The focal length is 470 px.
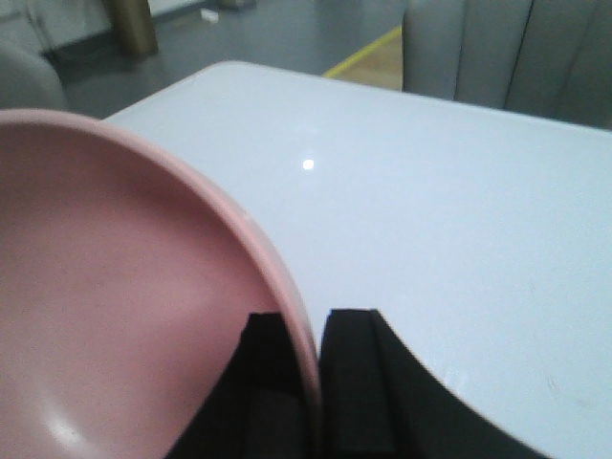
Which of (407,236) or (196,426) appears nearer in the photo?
(196,426)

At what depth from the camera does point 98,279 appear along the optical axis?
0.504 ft

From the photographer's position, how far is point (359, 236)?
18.48 inches

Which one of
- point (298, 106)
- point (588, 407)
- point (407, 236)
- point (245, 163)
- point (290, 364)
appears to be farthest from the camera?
point (298, 106)

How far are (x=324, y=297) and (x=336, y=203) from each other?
13.5 cm

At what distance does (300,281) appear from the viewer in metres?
0.429

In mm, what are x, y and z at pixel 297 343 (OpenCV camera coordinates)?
(-1, 26, 98)

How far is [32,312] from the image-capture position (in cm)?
15.2

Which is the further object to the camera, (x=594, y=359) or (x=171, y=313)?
(x=594, y=359)

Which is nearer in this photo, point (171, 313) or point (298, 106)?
point (171, 313)

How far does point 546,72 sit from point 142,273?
1.072 metres

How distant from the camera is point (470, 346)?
363mm

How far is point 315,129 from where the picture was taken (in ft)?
2.113

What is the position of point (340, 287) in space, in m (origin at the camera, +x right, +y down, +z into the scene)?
(0.034, 0.061, 0.419)

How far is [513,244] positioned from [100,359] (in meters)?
0.391

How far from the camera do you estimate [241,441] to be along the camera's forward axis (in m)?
0.074

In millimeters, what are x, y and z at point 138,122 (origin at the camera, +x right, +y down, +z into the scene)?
(-244, -141, 699)

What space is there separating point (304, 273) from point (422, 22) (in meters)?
0.797

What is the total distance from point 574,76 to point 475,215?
2.166 ft

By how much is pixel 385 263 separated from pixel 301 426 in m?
0.366

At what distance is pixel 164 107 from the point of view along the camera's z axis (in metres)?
0.732

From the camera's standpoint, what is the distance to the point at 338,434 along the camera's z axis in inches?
3.12

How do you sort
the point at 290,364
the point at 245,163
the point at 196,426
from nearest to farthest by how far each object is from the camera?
1. the point at 196,426
2. the point at 290,364
3. the point at 245,163
